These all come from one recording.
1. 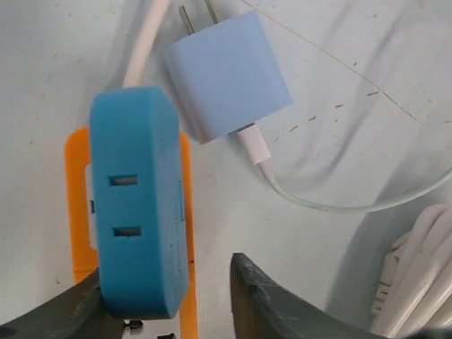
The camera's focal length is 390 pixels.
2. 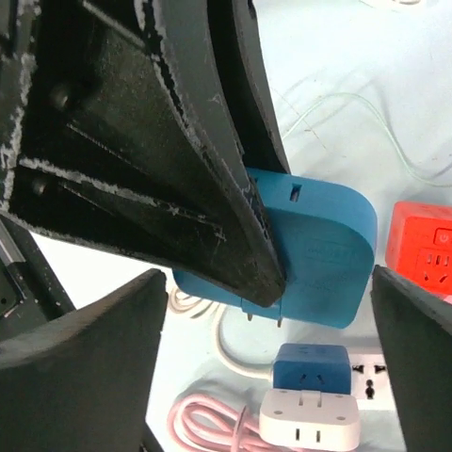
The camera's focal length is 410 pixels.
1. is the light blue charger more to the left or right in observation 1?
left
